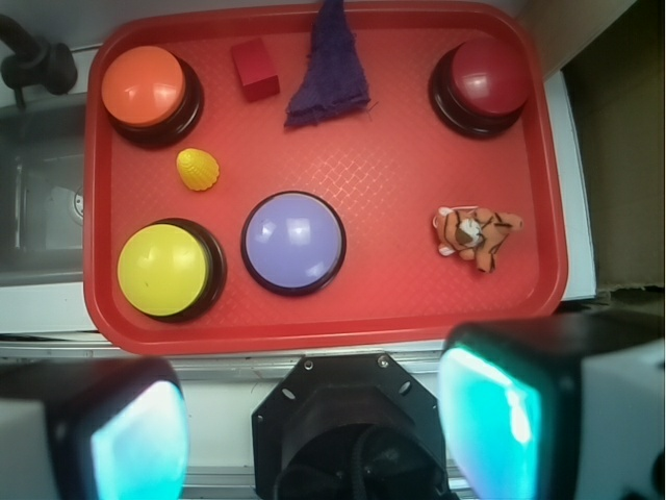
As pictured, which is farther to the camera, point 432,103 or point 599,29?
point 432,103

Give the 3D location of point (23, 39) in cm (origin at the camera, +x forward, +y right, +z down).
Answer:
(25.1, -24.5, -18.1)

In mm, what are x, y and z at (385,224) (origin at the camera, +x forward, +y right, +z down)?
(299, 60, -27)

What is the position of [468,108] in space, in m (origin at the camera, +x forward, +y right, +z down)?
(0.282, 0.129, -0.123)

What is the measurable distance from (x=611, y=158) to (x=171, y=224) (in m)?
0.381

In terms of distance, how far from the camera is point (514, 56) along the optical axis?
275 millimetres

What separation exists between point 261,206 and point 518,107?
0.232m

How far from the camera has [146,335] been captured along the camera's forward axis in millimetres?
282

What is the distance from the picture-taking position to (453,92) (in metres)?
0.281

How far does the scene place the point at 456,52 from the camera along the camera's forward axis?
0.903 ft

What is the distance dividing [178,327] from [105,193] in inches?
5.20

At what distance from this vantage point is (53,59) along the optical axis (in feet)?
0.906

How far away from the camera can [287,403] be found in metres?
0.267

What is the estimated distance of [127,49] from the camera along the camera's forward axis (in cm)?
29.9

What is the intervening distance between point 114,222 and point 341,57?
0.242m

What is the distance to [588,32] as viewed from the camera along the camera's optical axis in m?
0.232

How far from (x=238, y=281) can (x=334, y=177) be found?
12.2 cm

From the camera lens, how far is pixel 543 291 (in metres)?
0.292

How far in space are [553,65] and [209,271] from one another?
33.8cm
